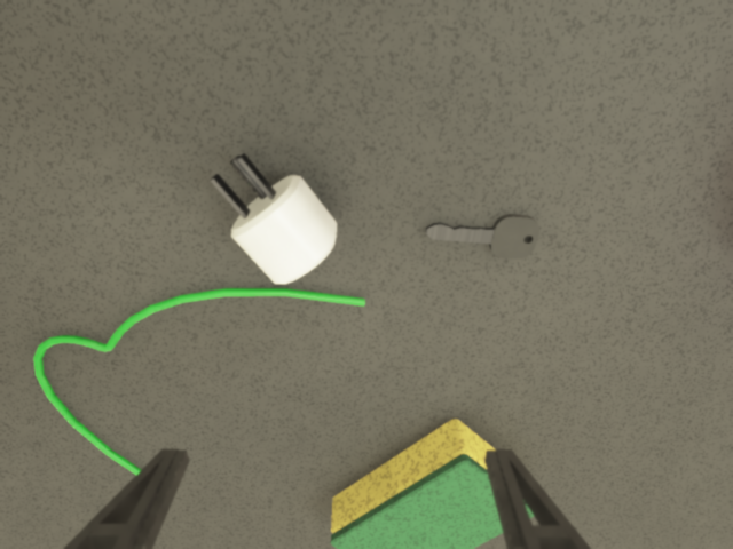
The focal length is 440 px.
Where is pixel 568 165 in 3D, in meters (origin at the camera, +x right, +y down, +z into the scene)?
(0.084, -0.045, 0.184)

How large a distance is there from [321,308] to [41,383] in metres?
0.151

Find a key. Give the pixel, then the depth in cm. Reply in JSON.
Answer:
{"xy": [496, 236], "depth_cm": 19.4}

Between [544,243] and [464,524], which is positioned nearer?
[544,243]

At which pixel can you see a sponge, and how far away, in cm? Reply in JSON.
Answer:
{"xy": [422, 498], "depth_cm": 23.8}

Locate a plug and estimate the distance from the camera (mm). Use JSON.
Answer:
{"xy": [280, 223], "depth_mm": 153}

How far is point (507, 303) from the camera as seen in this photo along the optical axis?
0.216 m

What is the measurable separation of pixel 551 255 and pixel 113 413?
24.2 centimetres

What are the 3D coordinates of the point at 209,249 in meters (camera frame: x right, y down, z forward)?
(-0.070, -0.011, 0.198)

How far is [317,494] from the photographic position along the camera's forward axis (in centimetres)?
28.2

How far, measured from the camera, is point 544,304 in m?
0.217

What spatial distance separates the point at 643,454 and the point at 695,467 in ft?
0.130

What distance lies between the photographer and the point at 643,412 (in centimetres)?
25.4

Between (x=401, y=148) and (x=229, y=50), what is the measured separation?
72mm

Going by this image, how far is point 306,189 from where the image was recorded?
0.552 feet

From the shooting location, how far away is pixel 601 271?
209 millimetres

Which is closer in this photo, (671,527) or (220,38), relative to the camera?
(220,38)

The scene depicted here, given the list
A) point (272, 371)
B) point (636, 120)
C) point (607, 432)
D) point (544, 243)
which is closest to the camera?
point (636, 120)

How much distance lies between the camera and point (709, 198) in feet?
0.631

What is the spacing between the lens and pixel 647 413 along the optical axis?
255 millimetres
